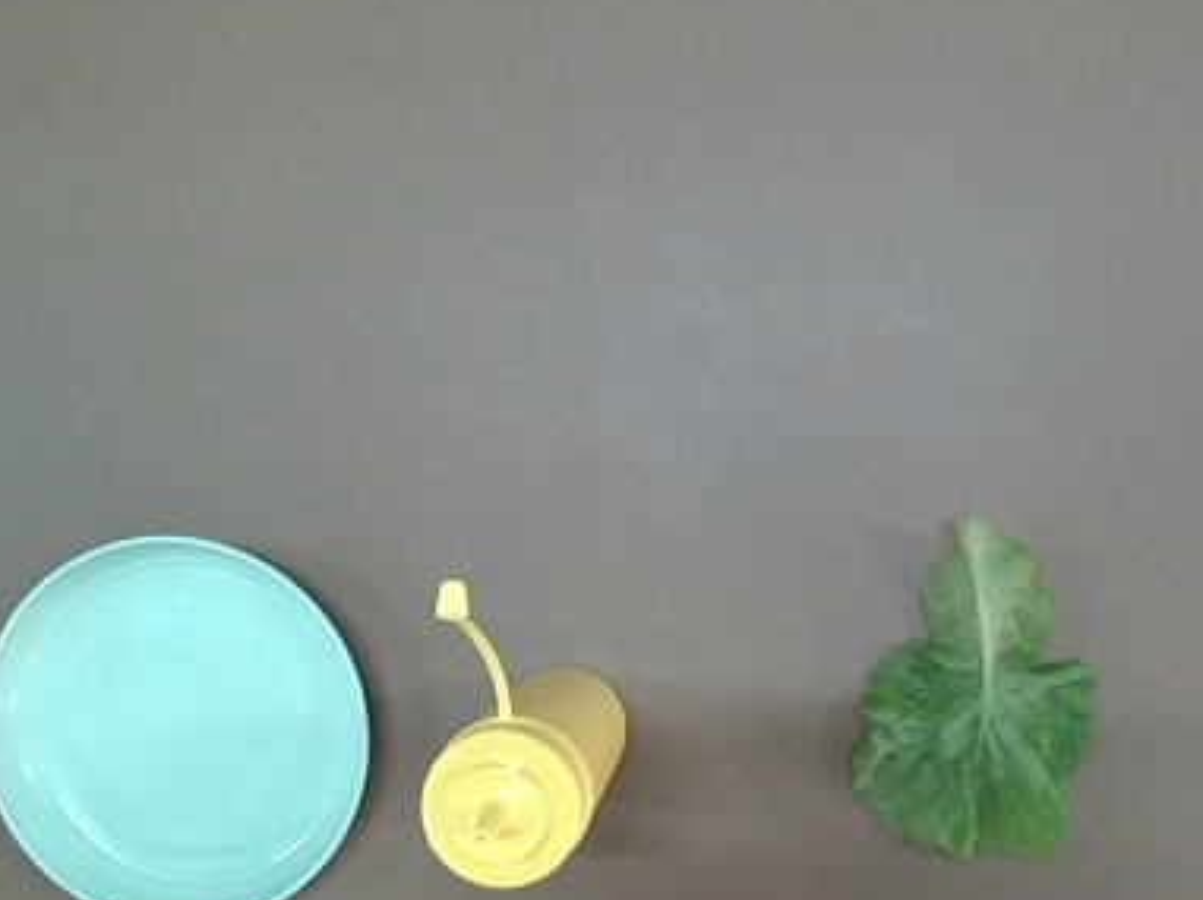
Query: Direction check: does moving the crinkly green lettuce leaf to the yellow squeeze bottle mean going left or right in the image?
Result: Left
Query: What horizontal direction, left or right, takes the plate at column 172, row 699 to the yellow squeeze bottle in this picture?
Result: Right
Query: Is the crinkly green lettuce leaf narrower than a width of 60 mm? Return a boolean.
Result: False
